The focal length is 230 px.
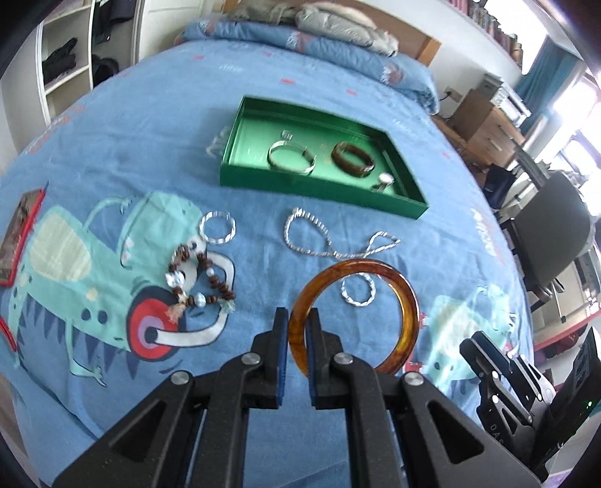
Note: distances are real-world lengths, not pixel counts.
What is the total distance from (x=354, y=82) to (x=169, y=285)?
1.01 meters

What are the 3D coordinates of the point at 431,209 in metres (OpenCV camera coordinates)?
(0.247, -0.081, 0.371)

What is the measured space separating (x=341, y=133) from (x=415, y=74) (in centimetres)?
112.4

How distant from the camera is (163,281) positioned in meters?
0.19

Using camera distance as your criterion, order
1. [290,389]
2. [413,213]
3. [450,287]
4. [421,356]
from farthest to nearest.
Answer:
[413,213]
[450,287]
[421,356]
[290,389]

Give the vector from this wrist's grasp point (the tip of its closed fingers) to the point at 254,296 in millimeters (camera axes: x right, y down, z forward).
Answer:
(-40, 6, 82)

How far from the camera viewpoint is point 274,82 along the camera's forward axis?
19.43 inches

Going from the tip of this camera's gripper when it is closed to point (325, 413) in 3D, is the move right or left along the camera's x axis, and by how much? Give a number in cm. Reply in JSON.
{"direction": "right", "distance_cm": 2.6}

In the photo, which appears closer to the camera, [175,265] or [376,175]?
[175,265]

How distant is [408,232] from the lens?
309mm

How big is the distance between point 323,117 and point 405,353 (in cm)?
42.2

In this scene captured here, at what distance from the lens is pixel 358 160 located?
369mm

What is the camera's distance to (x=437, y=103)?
39.56 inches

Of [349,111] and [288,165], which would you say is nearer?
[288,165]

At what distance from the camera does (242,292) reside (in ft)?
0.69

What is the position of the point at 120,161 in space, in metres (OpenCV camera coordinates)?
(-0.249, -0.129, 0.235)

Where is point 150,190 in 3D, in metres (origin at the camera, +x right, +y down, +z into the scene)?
(-0.175, -0.074, 0.227)

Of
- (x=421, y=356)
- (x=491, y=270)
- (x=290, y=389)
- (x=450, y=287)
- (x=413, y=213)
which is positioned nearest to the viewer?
(x=290, y=389)

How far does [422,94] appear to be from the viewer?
97.6cm

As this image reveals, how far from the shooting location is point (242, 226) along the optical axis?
0.24 metres

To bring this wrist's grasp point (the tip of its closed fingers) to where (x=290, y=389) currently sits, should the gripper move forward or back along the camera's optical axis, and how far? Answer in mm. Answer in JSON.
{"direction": "forward", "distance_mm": 46}

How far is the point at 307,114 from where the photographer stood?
38.0cm

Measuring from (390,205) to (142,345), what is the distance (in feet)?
1.11

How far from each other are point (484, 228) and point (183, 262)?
2.036ft

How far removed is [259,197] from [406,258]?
7.98 inches

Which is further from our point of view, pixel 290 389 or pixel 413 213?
pixel 413 213

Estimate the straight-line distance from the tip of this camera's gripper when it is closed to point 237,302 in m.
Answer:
0.09
